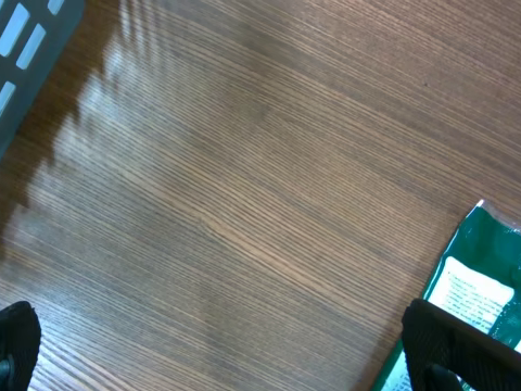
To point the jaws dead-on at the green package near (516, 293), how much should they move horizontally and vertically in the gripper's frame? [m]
Right: 0.212 m, then down: 0.101 m.
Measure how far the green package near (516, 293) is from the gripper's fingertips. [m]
0.266 m.
